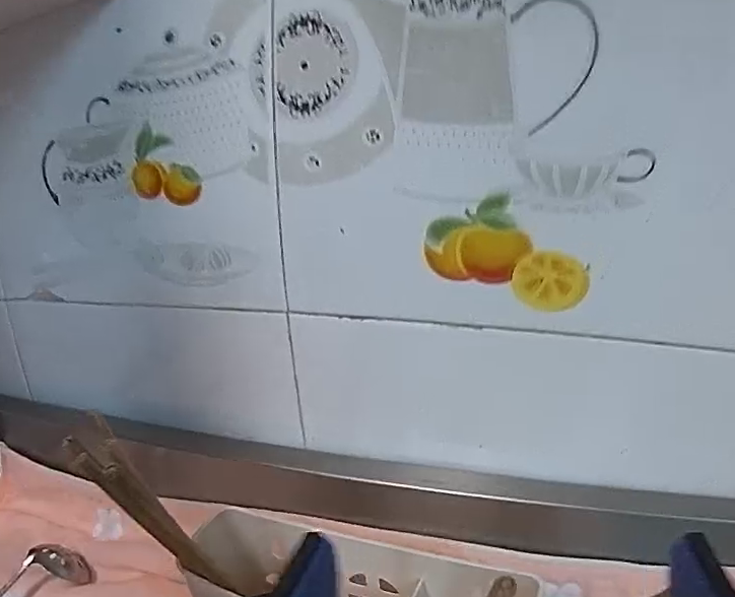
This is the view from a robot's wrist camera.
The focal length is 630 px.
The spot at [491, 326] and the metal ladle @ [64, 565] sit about 41 cm from each other.
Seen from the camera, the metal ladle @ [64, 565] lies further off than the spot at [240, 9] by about 10 cm.
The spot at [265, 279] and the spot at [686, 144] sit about 28 cm from each other.
